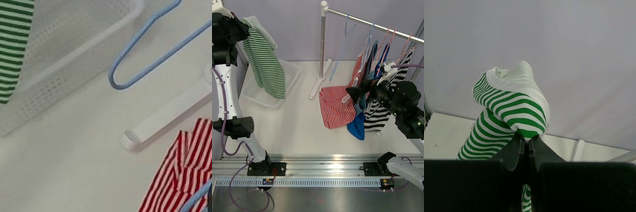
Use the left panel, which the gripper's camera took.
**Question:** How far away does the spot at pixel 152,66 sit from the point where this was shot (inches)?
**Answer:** roughly 27.9 inches

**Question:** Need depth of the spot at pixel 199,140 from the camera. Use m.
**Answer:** roughly 0.604 meters

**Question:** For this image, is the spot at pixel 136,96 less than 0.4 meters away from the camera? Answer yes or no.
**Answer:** no

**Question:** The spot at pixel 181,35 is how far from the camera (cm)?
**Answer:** roughly 75.0 centimeters

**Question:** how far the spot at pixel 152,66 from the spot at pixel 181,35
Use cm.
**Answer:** roughly 8.8 centimeters

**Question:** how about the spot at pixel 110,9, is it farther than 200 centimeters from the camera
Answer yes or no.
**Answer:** no

